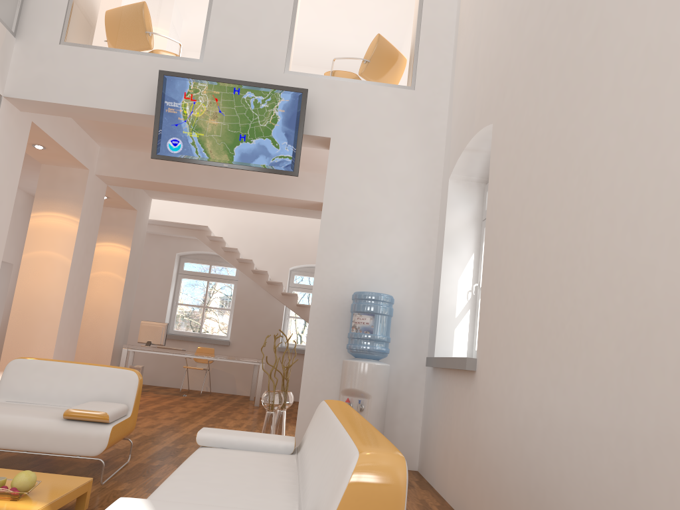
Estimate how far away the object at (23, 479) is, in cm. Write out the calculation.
Opposite edges: (11, 481), (36, 481)
Physical size ≈ 11.3 cm
Size in pixels = 36 − 11 = 25 px
Focal length ≈ 590 px
Depth = focal length × physical size ÷ size in pixels = 590 × 11.3 ÷ 25 = 266.7 cm
